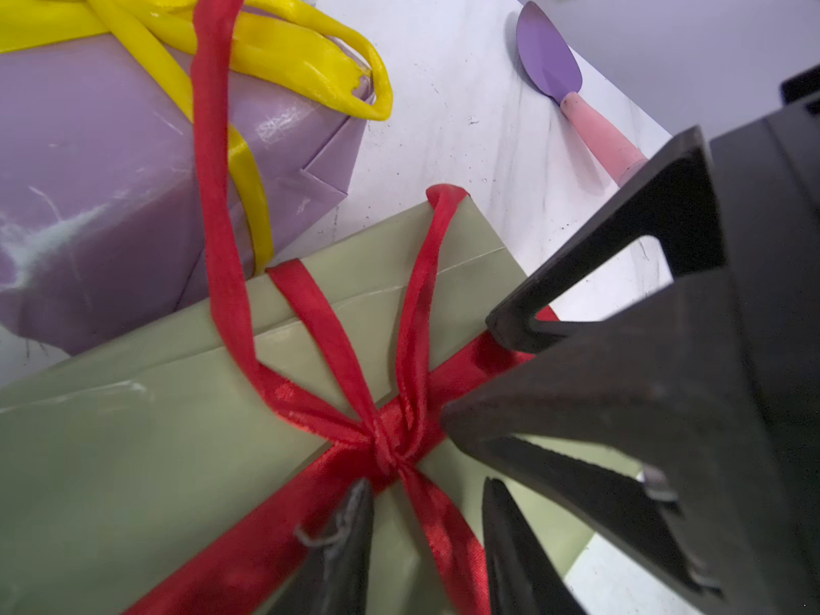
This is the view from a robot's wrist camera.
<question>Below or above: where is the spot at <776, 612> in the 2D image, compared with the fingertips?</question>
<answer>below</answer>
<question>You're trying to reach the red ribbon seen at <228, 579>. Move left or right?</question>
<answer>left</answer>
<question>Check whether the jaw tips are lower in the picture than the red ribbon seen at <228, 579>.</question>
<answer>no</answer>
